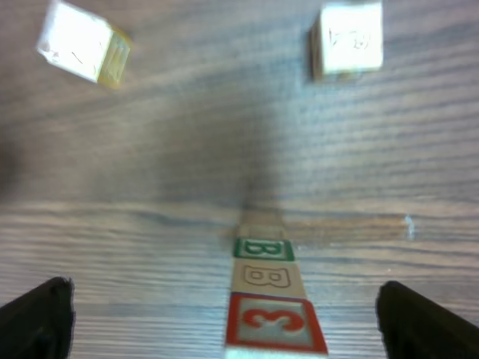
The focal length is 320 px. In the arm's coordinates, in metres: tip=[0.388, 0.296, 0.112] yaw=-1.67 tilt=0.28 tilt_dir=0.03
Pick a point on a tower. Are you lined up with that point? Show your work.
Tower: pixel (264, 299)
Going straight down, the gripper lands at: (241, 205)
Error right in the picture ≈ 0.010 m
Error up in the picture ≈ -0.010 m
Picture right, in the arm's axes = (cos(yaw), sin(yaw)) = (cos(-1.67), sin(-1.67)) = (-0.099, -0.995)
Picture up, in the arm's axes = (-sin(yaw), cos(yaw)) = (0.995, -0.099)
Move = error right × picture right + error up × picture up = 0.010 × (-0.099, -0.995) + (-0.010) × (0.995, -0.099) = (-0.011, -0.009) m
Target = tip + move = (0.388, 0.296) + (-0.011, -0.009) = (0.377, 0.287) m
Distance to move = √((-0.011)² + (-0.009)²) = 0.014 m
Lined up (within 0.02 m)? 0.014 < 0.02, so yes
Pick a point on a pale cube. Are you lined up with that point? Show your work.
Pale cube: pixel (348, 38)
Going straight down, the gripper lands at: (241, 205)
Error right in the picture ≈ 0.053 m
Error up in the picture ≈ 0.094 m
Picture right, in the arm's axes = (cos(yaw), sin(yaw)) = (cos(-1.67), sin(-1.67)) = (-0.099, -0.995)
Picture up, in the arm's axes = (-sin(yaw), cos(yaw)) = (0.995, -0.099)
Move = error right × picture right + error up × picture up = 0.053 × (-0.099, -0.995) + 0.094 × (0.995, -0.099) = (0.088, -0.062) m
Target = tip + move = (0.388, 0.296) + (0.088, -0.062) = (0.476, 0.234) m
Distance to move = √(0.088² + (-0.062)²) = 0.108 m
Lined up (within 0.02 m)? 0.108 ≥ 0.02, so no
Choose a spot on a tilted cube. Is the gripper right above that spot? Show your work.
Tilted cube: pixel (82, 42)
Going straight down, the gripper lands at: (241, 205)
Error right in the picture ≈ -0.084 m
Error up in the picture ≈ 0.093 m
Picture right, in the arm's axes = (cos(yaw), sin(yaw)) = (cos(-1.67), sin(-1.67)) = (-0.099, -0.995)
Picture up, in the arm's axes = (-sin(yaw), cos(yaw)) = (0.995, -0.099)
Move = error right × picture right + error up × picture up = -0.084 × (-0.099, -0.995) + 0.093 × (0.995, -0.099) = (0.101, 0.074) m
Target = tip + move = (0.388, 0.296) + (0.101, 0.074) = (0.489, 0.370) m
Distance to move = √(0.101² + 0.074²) = 0.125 m
Lined up (within 0.02 m)? 0.125 ≥ 0.02, so no
